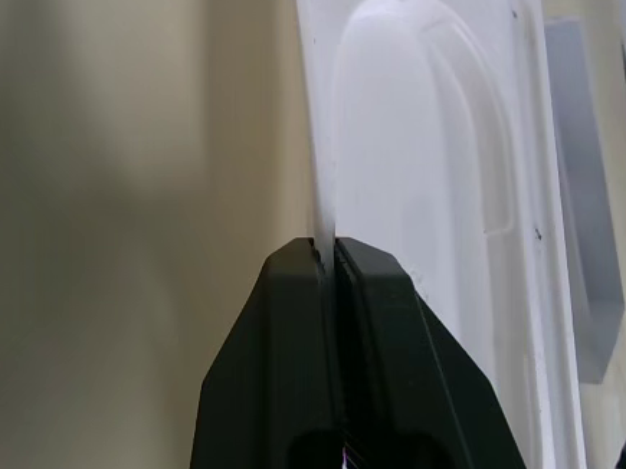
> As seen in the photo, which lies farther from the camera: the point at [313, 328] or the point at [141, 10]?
The point at [141, 10]
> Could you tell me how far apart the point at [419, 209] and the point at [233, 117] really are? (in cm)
Roughly 5.6 centimetres
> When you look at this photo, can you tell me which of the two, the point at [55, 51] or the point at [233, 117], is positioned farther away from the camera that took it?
The point at [233, 117]
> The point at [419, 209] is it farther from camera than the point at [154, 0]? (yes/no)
Yes
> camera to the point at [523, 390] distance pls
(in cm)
Roughly 16.4 centimetres
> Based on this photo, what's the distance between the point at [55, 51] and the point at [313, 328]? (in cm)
Roughly 6.3 centimetres
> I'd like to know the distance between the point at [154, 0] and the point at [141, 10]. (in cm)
Roughly 0.4 centimetres
